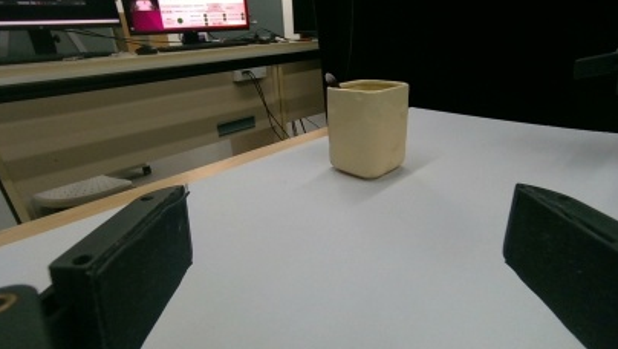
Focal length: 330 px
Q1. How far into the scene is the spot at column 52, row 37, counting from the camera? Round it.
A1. roughly 1.48 meters

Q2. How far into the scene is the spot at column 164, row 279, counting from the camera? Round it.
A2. roughly 0.08 meters

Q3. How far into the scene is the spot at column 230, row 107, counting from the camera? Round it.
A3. roughly 1.60 meters

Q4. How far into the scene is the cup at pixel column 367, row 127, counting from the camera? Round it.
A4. roughly 0.38 meters

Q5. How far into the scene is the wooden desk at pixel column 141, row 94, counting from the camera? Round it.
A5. roughly 1.32 meters

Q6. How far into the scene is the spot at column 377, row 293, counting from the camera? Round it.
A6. roughly 0.24 meters

